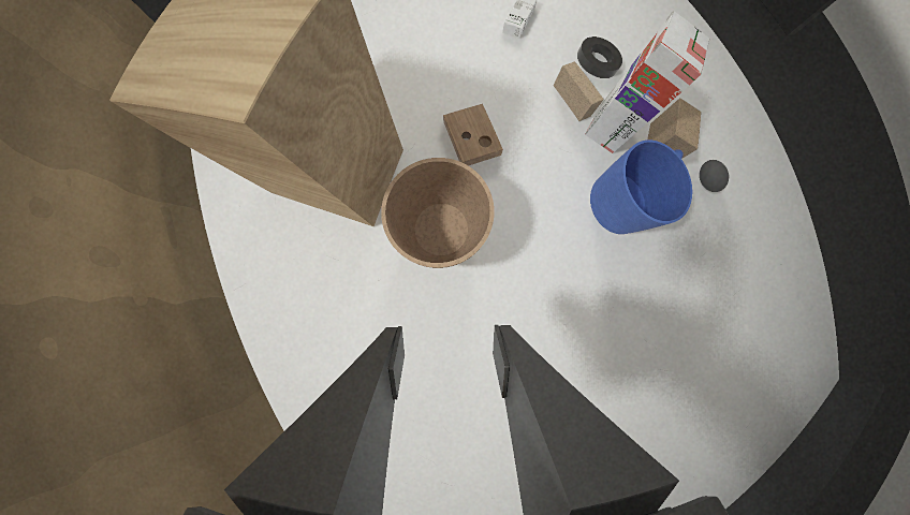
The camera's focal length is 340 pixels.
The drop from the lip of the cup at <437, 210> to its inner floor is 8.6 centimetres.
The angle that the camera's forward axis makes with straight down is 5 degrees.
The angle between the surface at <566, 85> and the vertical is 0 degrees.
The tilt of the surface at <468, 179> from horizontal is 86 degrees.
